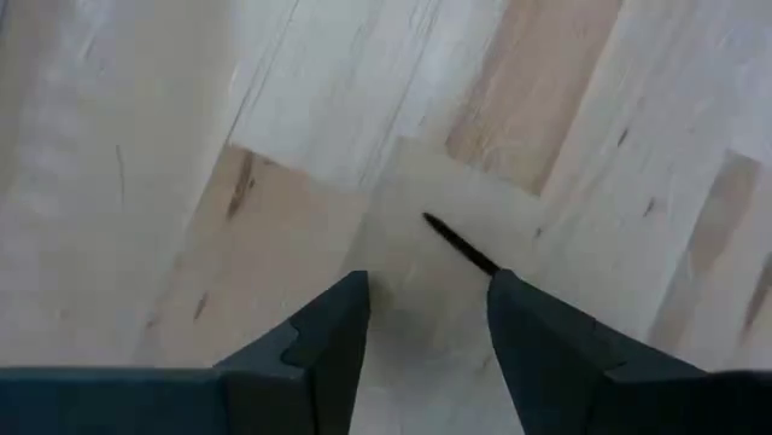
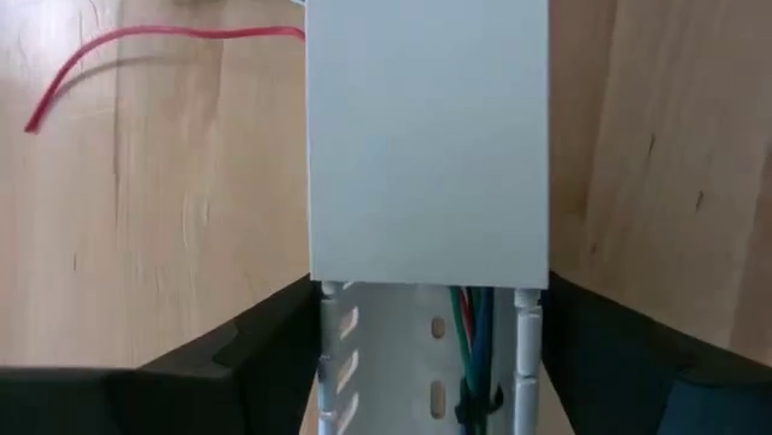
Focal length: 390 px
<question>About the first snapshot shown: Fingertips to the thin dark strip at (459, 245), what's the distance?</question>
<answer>Around 0.7 inches.</answer>
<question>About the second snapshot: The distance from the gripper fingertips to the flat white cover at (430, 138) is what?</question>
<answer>Around 1.8 inches.</answer>
